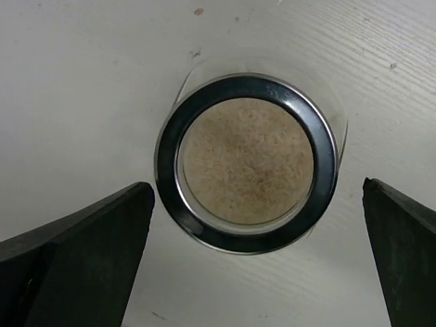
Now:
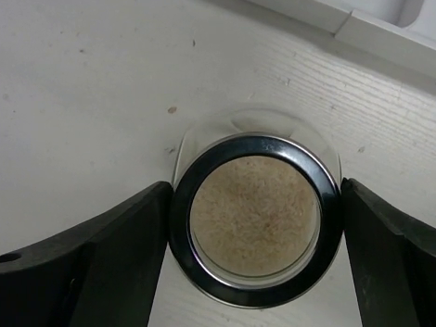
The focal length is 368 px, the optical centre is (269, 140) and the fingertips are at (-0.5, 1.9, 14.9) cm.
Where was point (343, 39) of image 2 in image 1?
out of view
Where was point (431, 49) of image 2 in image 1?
out of view
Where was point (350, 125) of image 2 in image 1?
[383, 39]
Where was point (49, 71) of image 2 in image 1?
out of view
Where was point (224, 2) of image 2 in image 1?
out of view
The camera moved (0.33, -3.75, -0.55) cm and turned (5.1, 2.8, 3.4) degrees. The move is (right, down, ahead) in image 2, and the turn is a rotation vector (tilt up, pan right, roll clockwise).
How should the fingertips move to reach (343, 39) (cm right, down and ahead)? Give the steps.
Match in image 1: out of view, so can't triangulate
Depth ~ 24.2 cm
Right of the camera = (x - centre x) * depth / focal length = (343 - 269) * 24.2 / 368 = 4.9 cm
Down from the camera = (y - centre y) * depth / focal length = (39 - 140) * 24.2 / 368 = -6.6 cm
Offset = (right, down, depth) - fingertips = (4.9, -6.6, 24.2) - (-0.5, 1.9, 14.9) = (5.4, -8.5, 9.3) cm
Between the fingers? no
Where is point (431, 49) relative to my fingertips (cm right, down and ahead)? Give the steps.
Match in image 1: out of view, so can't triangulate
Depth ~ 21.2 cm
Right of the camera = (x - centre x) * depth / focal length = (431 - 269) * 21.2 / 368 = 9.3 cm
Down from the camera = (y - centre y) * depth / focal length = (49 - 140) * 21.2 / 368 = -5.2 cm
Offset = (right, down, depth) - fingertips = (9.3, -5.2, 21.2) - (-0.5, 1.9, 14.9) = (9.8, -7.1, 6.3) cm
Between the fingers? no
